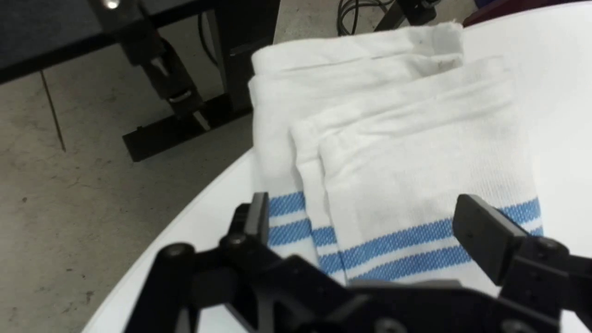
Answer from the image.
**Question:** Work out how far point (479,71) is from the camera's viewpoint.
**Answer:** Roughly 19.8 centimetres from the viewpoint.

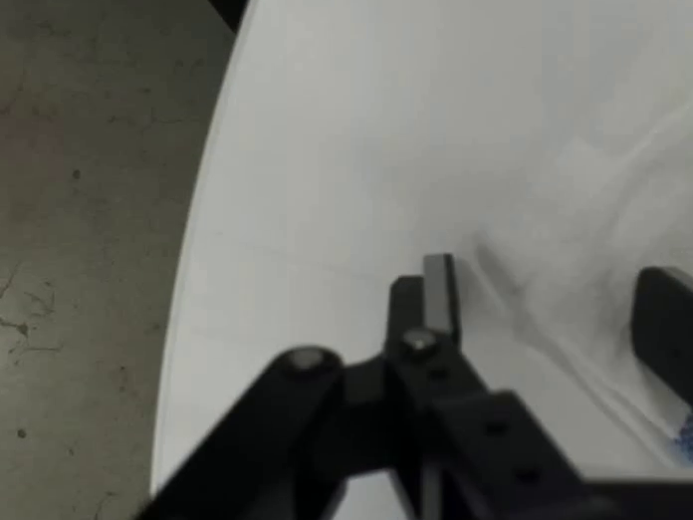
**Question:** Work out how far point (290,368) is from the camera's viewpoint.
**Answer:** Roughly 12.0 centimetres from the viewpoint.

